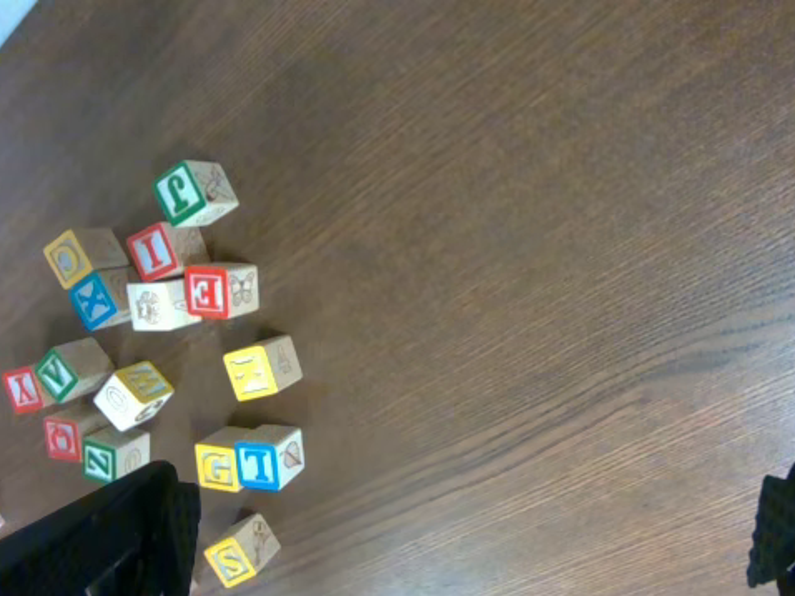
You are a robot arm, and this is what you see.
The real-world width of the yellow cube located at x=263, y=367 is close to 4 cm.
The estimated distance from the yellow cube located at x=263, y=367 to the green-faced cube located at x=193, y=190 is 11 cm.
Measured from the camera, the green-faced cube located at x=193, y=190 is 31 cm away.
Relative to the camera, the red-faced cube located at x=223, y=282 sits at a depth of 32 cm.
